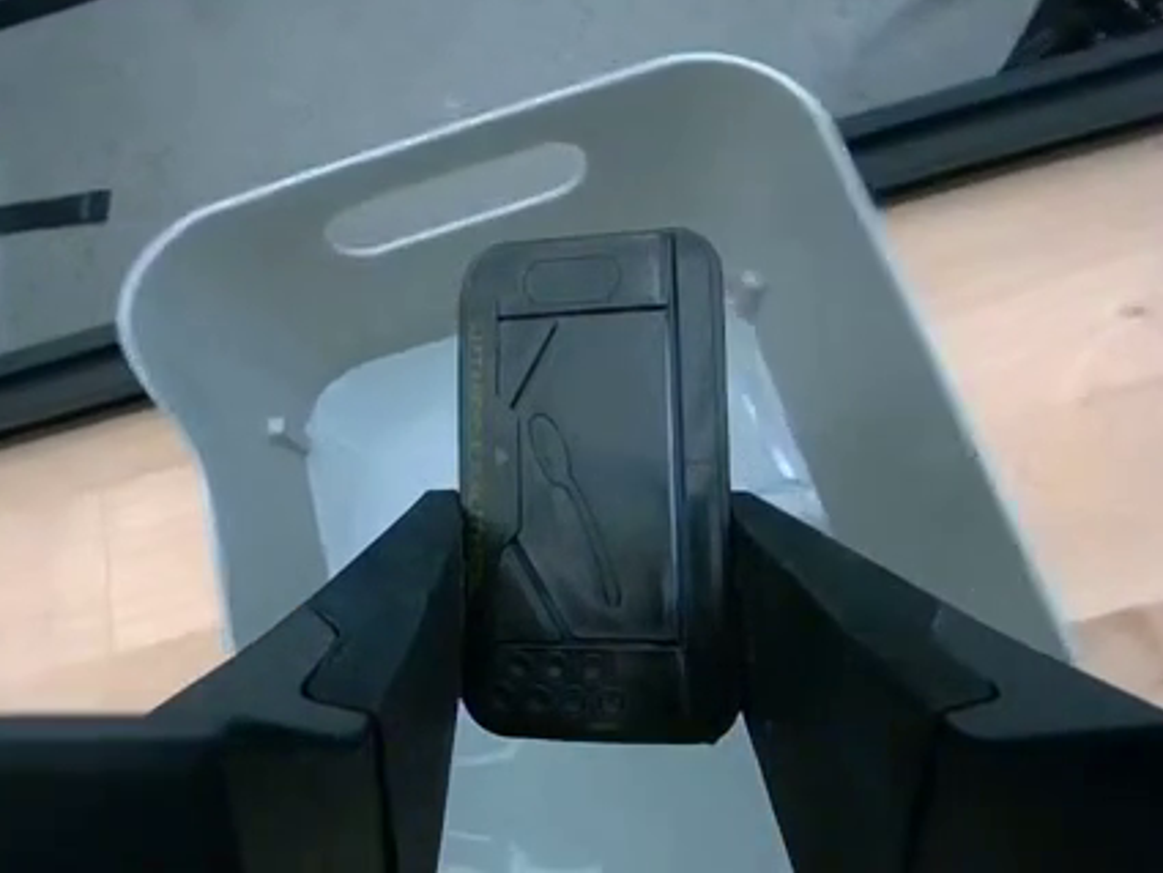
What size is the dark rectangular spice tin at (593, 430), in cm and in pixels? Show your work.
Physical size ≈ 5.6 cm
Edges: (591, 237), (598, 740)
Apparent size = √((598 − 591)² + (740 − 237)²) = 503 px
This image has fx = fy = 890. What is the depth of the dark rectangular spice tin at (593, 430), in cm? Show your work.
Distance from the camera = focal length × physical size ÷ apparent size = 890 × 5.6 ÷ 503 = 9.9 cm
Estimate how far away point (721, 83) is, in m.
0.166
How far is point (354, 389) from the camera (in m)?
0.240
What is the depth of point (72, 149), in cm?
135.1
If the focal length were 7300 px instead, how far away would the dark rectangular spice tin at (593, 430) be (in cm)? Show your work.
Distance from the camera = focal length × physical size ÷ apparent size = 7300 × 5.6 ÷ 503 = 81.3 cm
